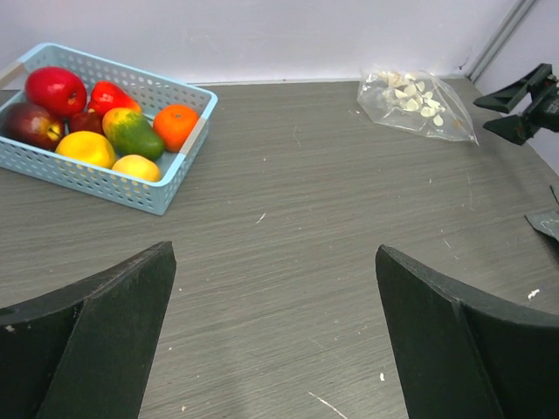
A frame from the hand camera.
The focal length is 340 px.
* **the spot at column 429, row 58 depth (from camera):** 85.0 cm
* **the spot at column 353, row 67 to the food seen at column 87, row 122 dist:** 58.0 cm
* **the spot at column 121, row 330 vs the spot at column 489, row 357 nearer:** The spot at column 489, row 357
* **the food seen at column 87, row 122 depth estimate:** 51.5 cm
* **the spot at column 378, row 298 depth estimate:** 48.5 cm
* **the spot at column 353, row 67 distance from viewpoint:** 80.0 cm
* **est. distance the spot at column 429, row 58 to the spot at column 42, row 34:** 82.3 cm
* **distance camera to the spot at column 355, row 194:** 58.9 cm
